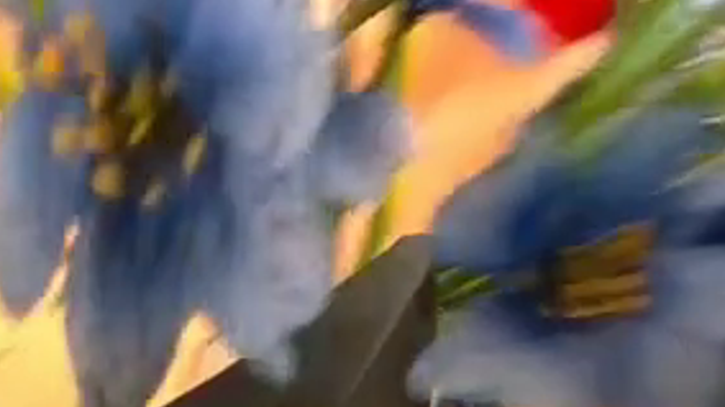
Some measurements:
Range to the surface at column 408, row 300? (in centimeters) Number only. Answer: 8.6
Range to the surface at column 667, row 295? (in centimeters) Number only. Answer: 8.1
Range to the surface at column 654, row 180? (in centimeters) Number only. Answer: 7.9
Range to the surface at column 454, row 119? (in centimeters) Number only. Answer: 42.2
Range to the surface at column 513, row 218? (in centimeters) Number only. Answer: 8.7
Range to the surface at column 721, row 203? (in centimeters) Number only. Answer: 7.7
